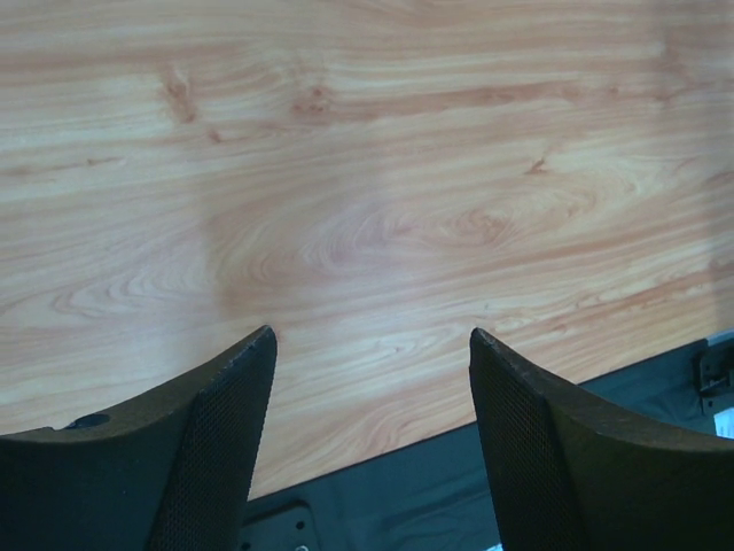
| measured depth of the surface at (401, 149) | 342 mm. |
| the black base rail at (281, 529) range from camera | 330 mm. |
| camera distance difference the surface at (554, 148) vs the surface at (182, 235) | 92 mm. |
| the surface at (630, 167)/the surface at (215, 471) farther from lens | The surface at (630, 167). |
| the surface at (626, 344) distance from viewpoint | 434 mm. |
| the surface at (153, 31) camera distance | 280 mm. |
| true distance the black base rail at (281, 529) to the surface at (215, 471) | 282 mm. |
